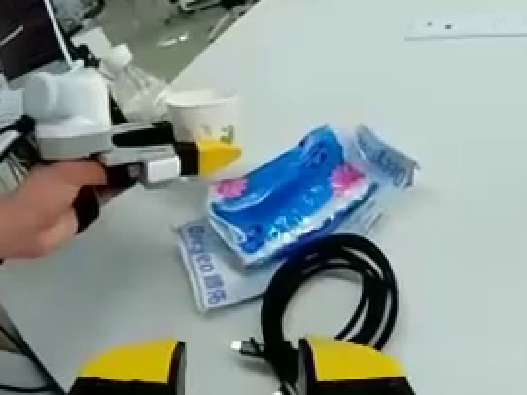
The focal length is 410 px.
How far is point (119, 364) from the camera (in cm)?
8.8
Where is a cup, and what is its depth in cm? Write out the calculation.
Location: (203, 115)
Edges: (168, 116), (238, 116)
Size in pixels = 238 - 168 = 70 px
Actual size ≈ 6.5 cm
Depth = focal length * actual size / size in pixels = 410 * 6.5 / 70 = 38.1 cm
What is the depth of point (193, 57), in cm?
324.9
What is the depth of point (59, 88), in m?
0.294
